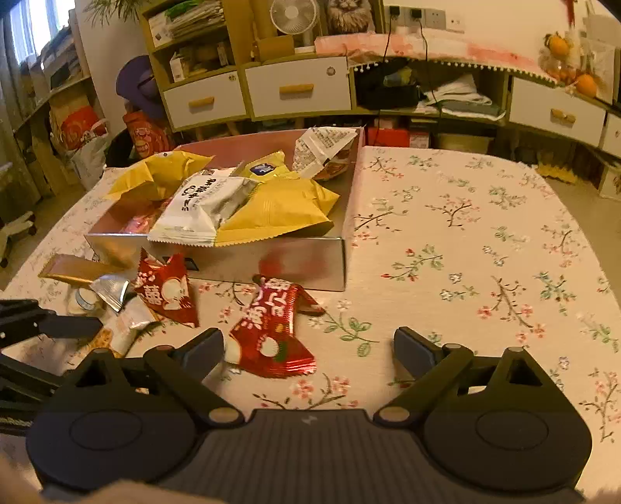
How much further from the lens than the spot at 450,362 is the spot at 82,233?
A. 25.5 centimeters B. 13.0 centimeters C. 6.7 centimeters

A.

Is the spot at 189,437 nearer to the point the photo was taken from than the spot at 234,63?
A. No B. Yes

B.

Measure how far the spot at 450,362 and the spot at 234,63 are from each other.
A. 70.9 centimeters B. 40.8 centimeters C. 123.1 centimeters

C.

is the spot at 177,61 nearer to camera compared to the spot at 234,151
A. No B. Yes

A.

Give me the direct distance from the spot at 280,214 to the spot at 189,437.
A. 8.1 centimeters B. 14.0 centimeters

B.

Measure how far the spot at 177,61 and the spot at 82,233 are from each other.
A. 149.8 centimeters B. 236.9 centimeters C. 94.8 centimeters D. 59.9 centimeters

C.

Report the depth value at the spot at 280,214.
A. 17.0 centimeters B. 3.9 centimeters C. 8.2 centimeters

A.

